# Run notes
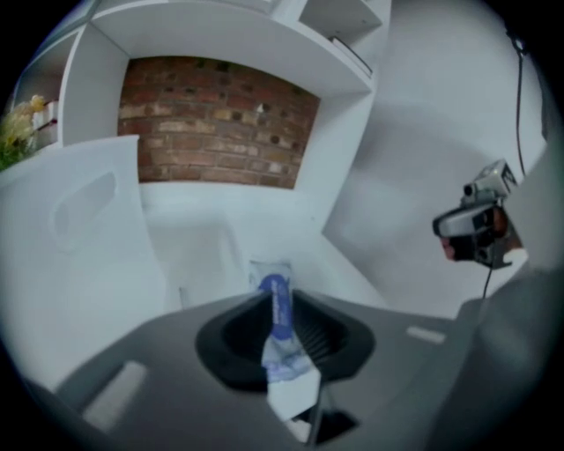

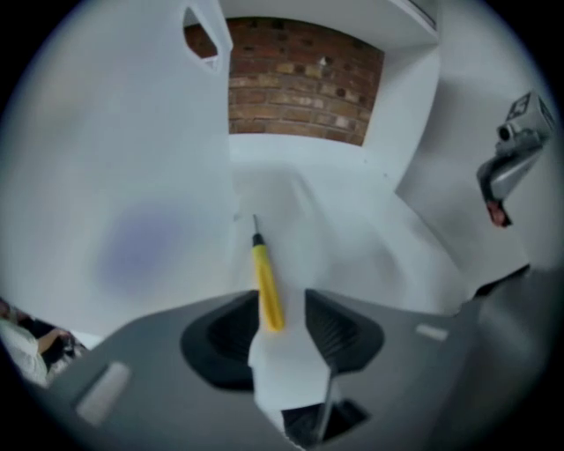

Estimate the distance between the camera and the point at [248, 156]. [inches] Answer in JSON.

{"value_in": 17}

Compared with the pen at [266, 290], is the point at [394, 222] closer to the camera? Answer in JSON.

{"value": false}

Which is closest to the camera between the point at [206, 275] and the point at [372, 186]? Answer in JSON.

{"value": "point at [206, 275]"}

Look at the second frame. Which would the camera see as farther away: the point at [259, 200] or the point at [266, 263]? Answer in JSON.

{"value": "point at [259, 200]"}

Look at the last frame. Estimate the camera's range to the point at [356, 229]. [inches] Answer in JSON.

{"value_in": 9}

